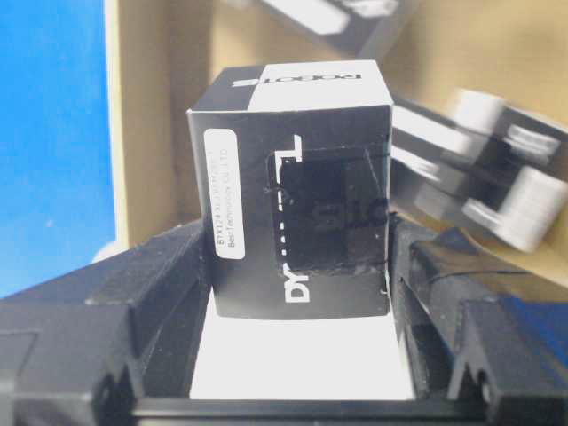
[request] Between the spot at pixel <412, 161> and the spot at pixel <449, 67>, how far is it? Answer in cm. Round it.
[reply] 7 centimeters.
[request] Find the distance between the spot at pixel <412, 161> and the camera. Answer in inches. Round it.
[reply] 11 inches.
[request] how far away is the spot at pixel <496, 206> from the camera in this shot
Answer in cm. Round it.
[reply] 29 centimeters.
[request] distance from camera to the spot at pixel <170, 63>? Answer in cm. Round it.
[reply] 33 centimeters.
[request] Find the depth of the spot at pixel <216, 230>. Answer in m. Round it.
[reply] 0.14 meters.
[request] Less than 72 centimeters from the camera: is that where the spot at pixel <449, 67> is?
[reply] Yes.
